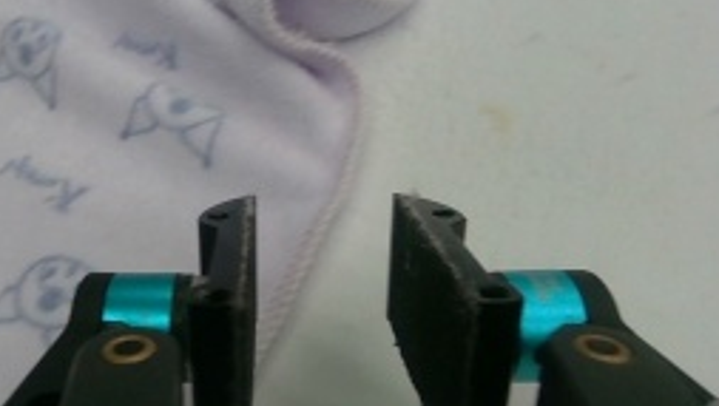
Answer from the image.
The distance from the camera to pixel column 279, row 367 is 12.4 centimetres.
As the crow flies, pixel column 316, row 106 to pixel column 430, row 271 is 8.3 centimetres.
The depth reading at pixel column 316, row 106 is 16.1 centimetres.
